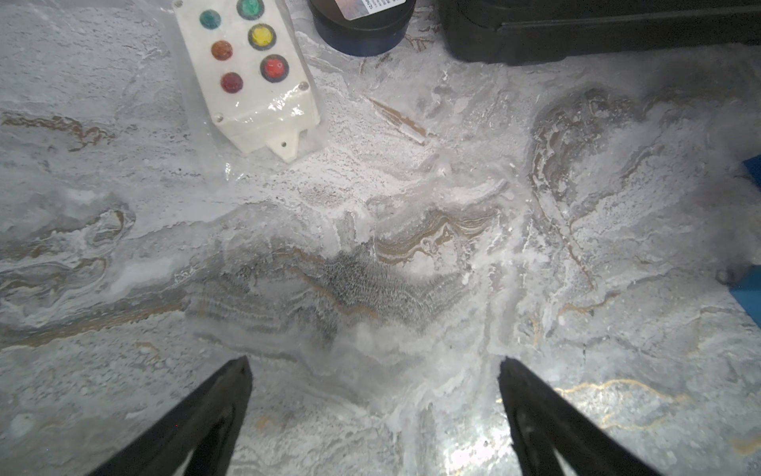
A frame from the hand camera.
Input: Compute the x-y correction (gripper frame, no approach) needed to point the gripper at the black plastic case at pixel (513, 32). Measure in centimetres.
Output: right 8.9, then up 11.4
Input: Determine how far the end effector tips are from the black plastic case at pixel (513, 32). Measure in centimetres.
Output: 20.3
